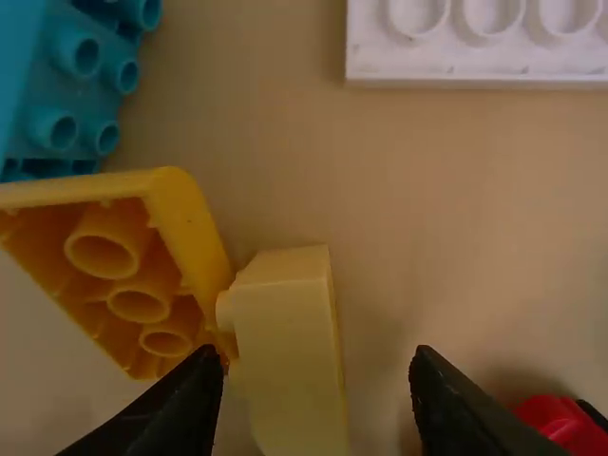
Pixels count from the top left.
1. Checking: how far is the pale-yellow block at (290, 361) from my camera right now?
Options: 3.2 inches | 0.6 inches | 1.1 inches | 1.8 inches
3.2 inches
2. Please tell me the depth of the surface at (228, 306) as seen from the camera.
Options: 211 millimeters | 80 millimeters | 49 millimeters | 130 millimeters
80 millimeters
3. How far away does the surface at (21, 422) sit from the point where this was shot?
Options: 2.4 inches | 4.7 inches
4.7 inches
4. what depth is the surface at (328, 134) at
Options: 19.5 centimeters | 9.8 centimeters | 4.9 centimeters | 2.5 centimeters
9.8 centimeters
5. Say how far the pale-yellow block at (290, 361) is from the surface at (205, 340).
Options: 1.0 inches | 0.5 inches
1.0 inches
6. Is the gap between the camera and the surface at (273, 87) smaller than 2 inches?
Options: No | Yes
No
